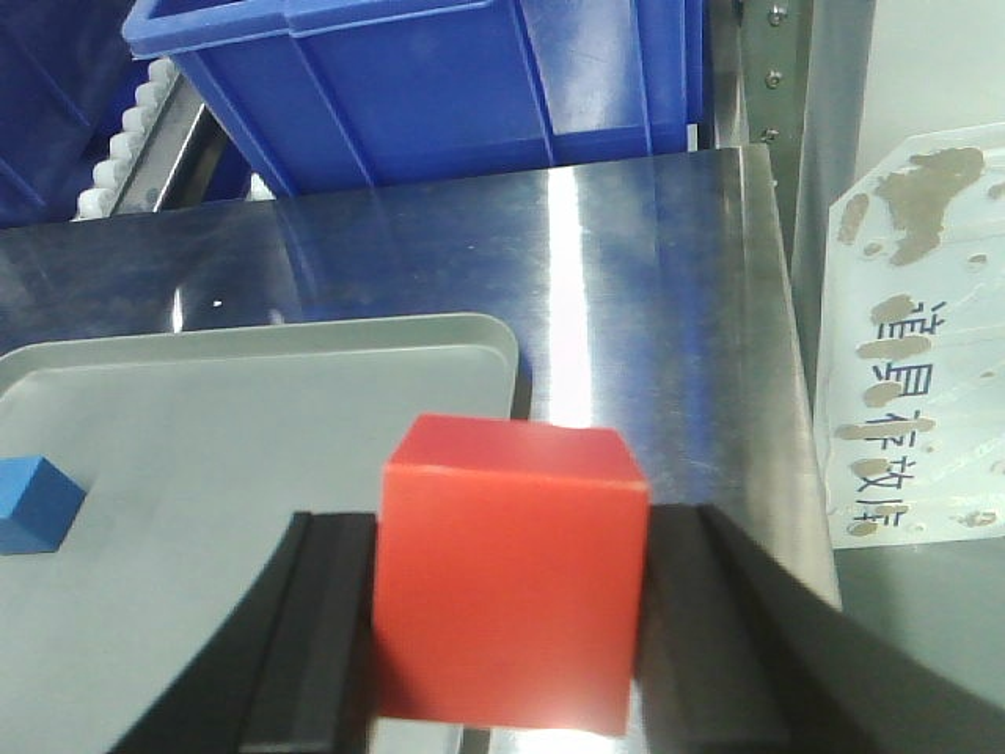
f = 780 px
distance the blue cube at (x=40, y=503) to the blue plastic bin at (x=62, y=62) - 498mm.
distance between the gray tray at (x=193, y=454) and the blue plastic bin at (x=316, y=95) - 245mm.
